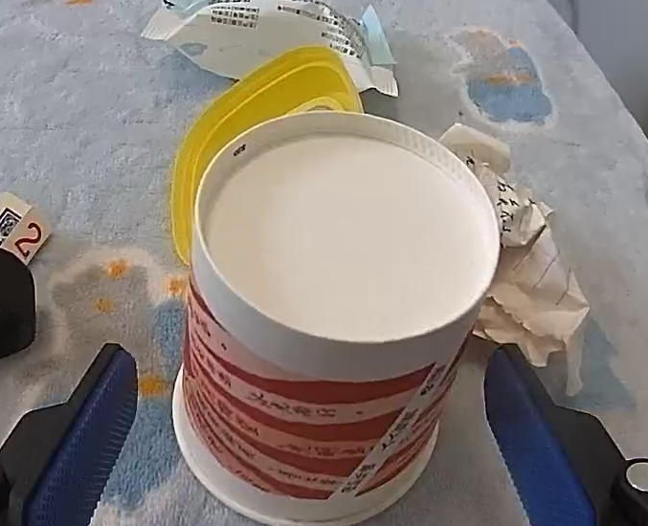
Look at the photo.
> Depth order question: does the red-and-white paper cup at x=335, y=331 come after the spot at x=17, y=390 going away from the camera?
No.
> please estimate depth for the crumpled paper at x=526, y=274
No need to be exact.
About 6 in.
> Between the white wrapper at x=270, y=29 and the crumpled paper at x=526, y=274, how far is it? No need to be exact.
About 6 in.
> What's the distance to the spot at x=431, y=516 from the camera position? No need to be exact.
About 6 in.
> Guess how far the white wrapper at x=270, y=29 is from the lens. No need to be exact.
About 9 in.
